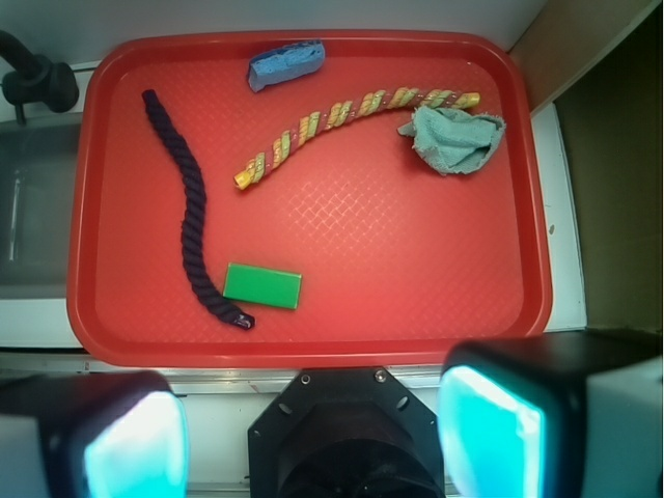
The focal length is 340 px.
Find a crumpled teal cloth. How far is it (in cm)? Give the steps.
Position in the image: (451, 140)
Opposite edges: (400, 132), (495, 150)
Size in pixels = √((495 − 400)² + (150 − 132)²) = 97 px
Physical size ≈ 8.3 cm
Distance = focal length × physical size / size in pixels = 340 × 8.3 / 97 = 29.1 cm
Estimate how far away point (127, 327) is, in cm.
28.8
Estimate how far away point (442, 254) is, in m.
0.301
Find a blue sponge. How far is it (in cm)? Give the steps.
Position in the image: (285, 64)
Opposite edges: (248, 76), (325, 50)
Size in pixels = √((325 − 248)² + (76 − 50)²) = 81 px
Physical size ≈ 7.3 cm
Distance = focal length × physical size / size in pixels = 340 × 7.3 / 81 = 30.6 cm
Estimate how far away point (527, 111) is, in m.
0.311
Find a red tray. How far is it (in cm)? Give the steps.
Position in the image: (312, 332)
Opposite edges: (75, 199), (541, 199)
Size in pixels = 541 − 75 = 466 px
Physical size ≈ 41.1 cm
Distance = focal length × physical size / size in pixels = 340 × 41.1 / 466 = 30.0 cm
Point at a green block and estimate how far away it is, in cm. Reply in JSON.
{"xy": [261, 285], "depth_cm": 28.4}
